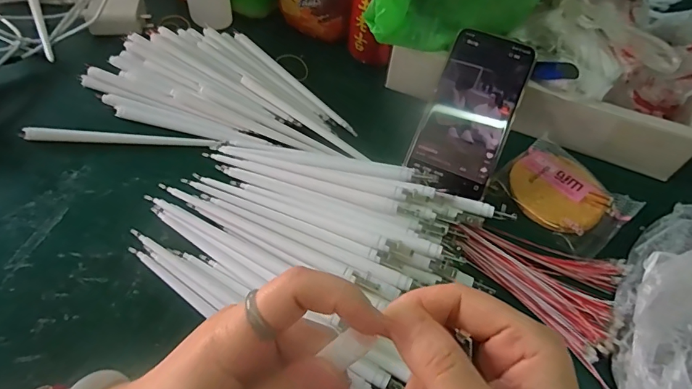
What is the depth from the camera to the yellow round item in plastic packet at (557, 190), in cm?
40.2
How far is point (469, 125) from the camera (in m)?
0.400
